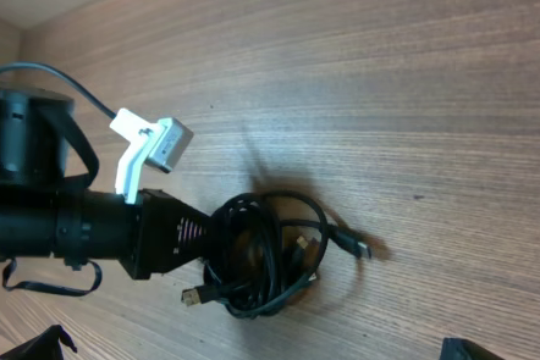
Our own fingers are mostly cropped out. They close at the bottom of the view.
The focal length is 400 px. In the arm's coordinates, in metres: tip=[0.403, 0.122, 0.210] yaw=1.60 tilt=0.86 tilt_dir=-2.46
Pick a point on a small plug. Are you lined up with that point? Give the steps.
Small plug: pixel (348, 241)
Where the gripper would land if it went straight down: (441, 320)
Error right in the picture ≈ -0.063 m
Error up in the picture ≈ 0.060 m
Picture right, in the arm's axes = (cos(yaw), sin(yaw)) = (cos(1.60), sin(1.60)) = (-0.029, 1.000)
Picture up, in the arm's axes = (-sin(yaw), cos(yaw)) = (-1.000, -0.029)
Move = error right × picture right + error up × picture up = -0.063 × (-0.029, 1.000) + 0.060 × (-1.000, -0.029) = (-0.058, -0.065) m
Target = tip + move = (0.403, 0.122) + (-0.058, -0.065) = (0.345, 0.057) m
Distance to move = √((-0.058)² + (-0.065)²) = 0.087 m
Lined up (within 0.02 m)? 0.087 ≥ 0.02, so no
